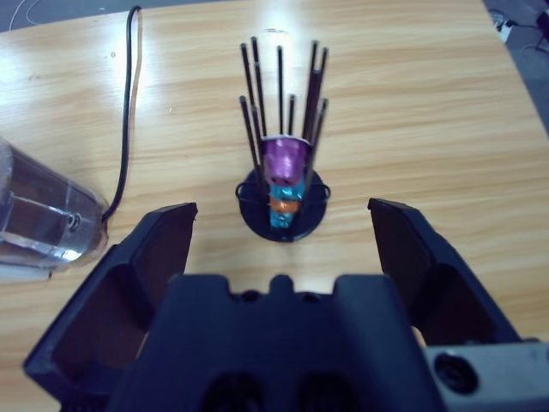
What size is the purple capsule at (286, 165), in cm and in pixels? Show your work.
True size ~ 3.4 cm
Edges: (286, 136), (286, 185)
Size in pixels = 185 - 136 = 49 px
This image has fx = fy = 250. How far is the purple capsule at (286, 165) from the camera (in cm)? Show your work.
Distance = focal length * true size / size in pixels = 250 * 3.4 / 49 = 17.3 cm
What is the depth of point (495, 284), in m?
0.30
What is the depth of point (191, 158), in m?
0.34
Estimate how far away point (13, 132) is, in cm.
34.5
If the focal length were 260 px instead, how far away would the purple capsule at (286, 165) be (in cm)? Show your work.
Distance = focal length * true size / size in pixels = 260 * 3.4 / 49 = 18.0 cm
